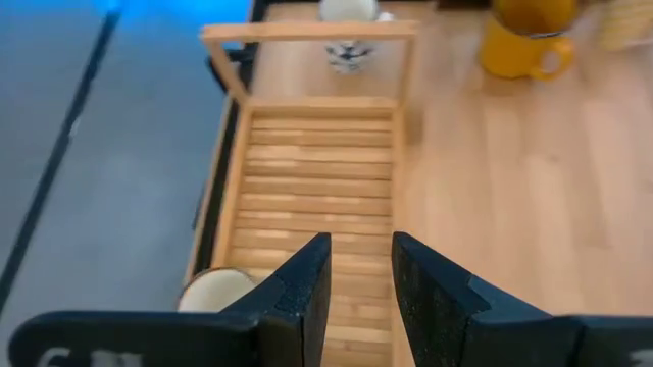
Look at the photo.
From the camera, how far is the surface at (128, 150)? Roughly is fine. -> 1.6 meters.
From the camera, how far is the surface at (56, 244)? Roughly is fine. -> 1.5 meters.
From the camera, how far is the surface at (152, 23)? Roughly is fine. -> 2.0 meters.
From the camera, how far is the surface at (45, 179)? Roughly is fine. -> 1.6 meters.
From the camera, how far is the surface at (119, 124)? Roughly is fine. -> 1.7 meters.
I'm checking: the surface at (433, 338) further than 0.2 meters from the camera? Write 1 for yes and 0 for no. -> 0
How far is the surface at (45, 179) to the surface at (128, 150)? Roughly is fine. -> 0.4 meters.
